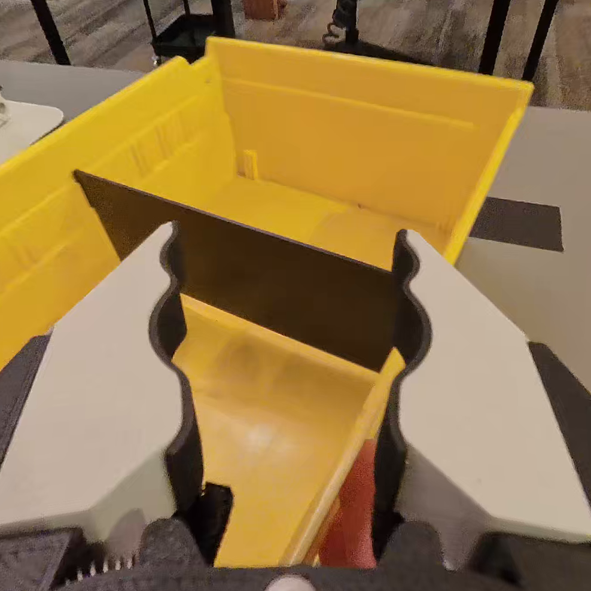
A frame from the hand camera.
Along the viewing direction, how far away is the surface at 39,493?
6.5 centimetres

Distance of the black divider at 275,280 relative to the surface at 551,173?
26.4 centimetres

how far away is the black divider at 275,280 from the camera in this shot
22.8 centimetres

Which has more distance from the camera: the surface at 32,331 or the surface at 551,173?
the surface at 551,173

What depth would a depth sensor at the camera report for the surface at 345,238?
31.9 centimetres

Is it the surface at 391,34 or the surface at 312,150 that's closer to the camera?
the surface at 312,150

